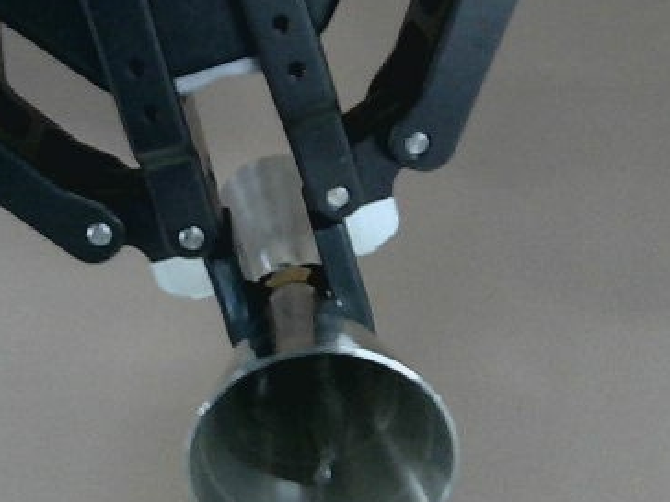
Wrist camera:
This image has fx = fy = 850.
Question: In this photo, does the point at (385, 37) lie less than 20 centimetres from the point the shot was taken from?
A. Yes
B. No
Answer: B.

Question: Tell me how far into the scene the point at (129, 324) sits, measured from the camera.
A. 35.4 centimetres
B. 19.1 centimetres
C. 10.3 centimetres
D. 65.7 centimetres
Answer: A.

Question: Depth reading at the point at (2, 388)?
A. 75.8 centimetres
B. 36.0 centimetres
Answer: B.

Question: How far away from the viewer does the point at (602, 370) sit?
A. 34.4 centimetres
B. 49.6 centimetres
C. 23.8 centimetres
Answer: A.

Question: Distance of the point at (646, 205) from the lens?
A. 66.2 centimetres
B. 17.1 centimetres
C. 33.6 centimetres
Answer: C.

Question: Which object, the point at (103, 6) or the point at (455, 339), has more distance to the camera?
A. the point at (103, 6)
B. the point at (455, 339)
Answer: B.

